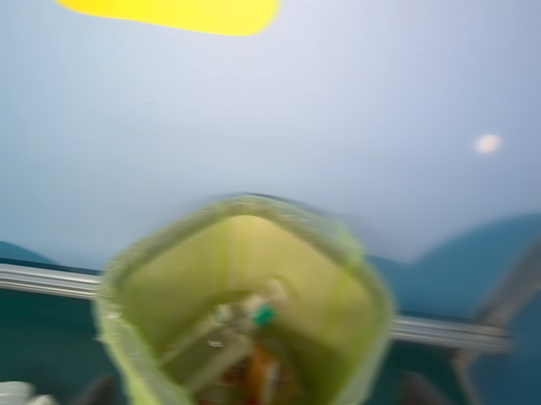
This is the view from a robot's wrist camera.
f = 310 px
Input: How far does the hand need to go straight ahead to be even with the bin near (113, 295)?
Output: 17.7 cm.
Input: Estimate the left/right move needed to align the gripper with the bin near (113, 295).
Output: Left: 13.2 cm.
